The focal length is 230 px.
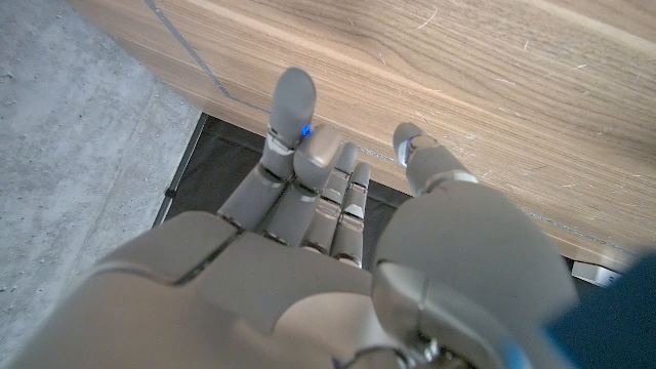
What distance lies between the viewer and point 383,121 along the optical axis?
1.114 feet

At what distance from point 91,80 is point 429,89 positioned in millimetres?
616

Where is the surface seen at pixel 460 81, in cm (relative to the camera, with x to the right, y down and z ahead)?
(11.9, -9.5, 21.1)

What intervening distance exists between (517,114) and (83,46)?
2.243 feet

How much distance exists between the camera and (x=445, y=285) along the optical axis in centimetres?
5.0

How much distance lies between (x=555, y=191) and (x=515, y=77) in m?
0.26

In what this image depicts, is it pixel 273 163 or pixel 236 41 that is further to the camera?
pixel 236 41

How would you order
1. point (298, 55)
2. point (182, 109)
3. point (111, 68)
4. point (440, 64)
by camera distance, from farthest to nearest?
point (182, 109) > point (111, 68) > point (298, 55) > point (440, 64)

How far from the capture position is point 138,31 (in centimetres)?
36.4

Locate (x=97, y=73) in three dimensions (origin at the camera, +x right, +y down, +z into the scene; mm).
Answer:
(-461, -218, 451)

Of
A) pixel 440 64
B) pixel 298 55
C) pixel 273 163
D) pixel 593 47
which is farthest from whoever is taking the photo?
pixel 298 55

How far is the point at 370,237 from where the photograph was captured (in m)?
0.73

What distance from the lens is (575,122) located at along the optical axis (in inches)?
8.09

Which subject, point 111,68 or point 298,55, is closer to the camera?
point 298,55

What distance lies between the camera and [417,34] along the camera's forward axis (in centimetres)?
18.2

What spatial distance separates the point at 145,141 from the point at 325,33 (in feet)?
2.06

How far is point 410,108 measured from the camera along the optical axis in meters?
0.28

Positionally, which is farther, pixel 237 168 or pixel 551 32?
pixel 237 168

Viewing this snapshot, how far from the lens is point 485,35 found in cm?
16.2

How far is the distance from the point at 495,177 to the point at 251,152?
0.65 m

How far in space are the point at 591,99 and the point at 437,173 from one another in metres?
0.20

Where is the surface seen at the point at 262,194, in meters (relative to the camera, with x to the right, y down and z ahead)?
(-0.029, 0.001, 0.096)

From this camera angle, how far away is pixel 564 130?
0.22 metres
